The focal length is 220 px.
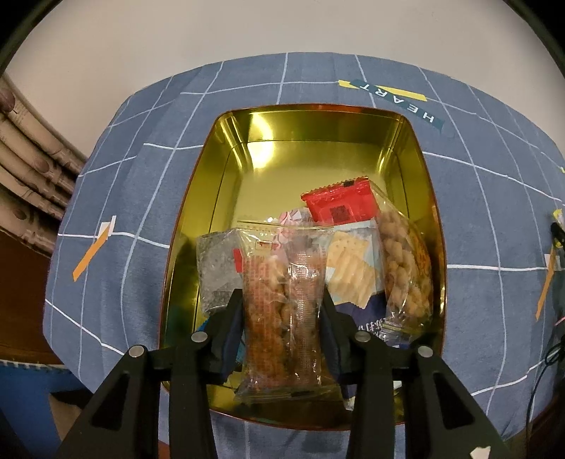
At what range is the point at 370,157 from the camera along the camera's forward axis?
193 mm

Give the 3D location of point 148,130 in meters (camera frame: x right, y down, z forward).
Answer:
(-0.213, -0.177, 0.270)

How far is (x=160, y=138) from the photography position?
0.24m

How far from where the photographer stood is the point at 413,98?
0.22 meters

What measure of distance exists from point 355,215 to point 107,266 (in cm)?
24.8

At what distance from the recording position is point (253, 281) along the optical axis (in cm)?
10.8

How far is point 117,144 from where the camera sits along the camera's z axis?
28.1 centimetres

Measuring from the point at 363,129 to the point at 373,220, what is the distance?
0.328 feet

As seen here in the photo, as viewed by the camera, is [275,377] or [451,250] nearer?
[275,377]

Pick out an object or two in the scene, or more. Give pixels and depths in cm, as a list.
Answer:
- gold tin [226,198]: 19.7 cm
- blue checked cloth [141,212]: 19.7 cm
- cracker packet [348,265]: 12.6 cm
- grey packet [215,265]: 14.3 cm
- red packet [339,207]: 15.9 cm

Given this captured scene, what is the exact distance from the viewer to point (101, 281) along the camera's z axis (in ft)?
0.63

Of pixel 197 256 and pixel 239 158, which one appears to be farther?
pixel 239 158

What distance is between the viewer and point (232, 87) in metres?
0.27

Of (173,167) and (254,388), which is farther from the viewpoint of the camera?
(173,167)

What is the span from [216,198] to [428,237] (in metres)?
0.18

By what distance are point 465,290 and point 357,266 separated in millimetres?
121

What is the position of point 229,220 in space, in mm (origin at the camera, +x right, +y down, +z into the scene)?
(-46, -18, 190)

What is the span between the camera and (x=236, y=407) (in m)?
0.10
